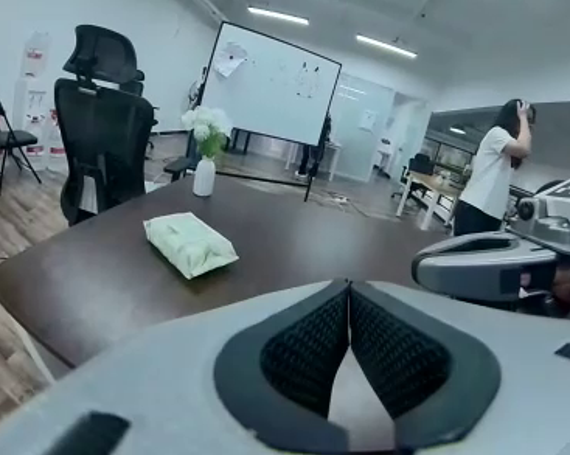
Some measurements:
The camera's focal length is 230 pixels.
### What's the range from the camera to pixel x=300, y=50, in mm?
1778 mm

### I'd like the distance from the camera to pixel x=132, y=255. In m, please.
0.461 m

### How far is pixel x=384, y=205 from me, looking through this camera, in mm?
3768 mm

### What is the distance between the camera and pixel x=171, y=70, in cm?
387.5 cm

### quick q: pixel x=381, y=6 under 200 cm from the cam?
No

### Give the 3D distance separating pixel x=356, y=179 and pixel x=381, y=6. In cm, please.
377.6 cm

